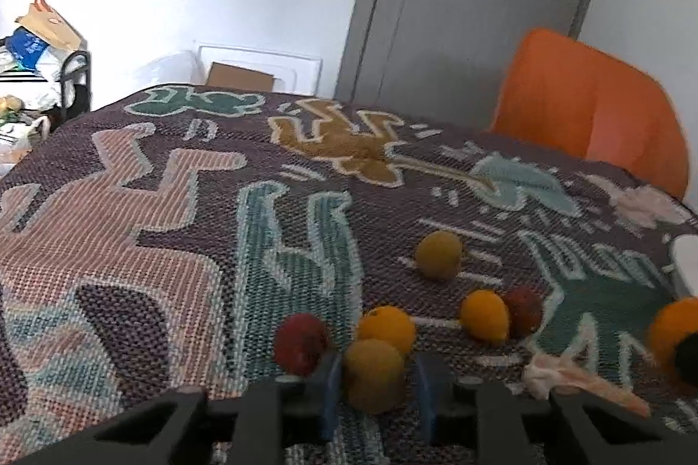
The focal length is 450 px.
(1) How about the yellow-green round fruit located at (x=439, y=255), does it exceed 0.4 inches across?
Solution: Yes.
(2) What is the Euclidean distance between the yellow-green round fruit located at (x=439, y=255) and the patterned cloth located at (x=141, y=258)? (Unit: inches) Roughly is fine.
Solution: Close to 6 inches.
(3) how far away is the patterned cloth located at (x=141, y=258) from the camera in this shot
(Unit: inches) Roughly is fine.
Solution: Looks like 8 inches.
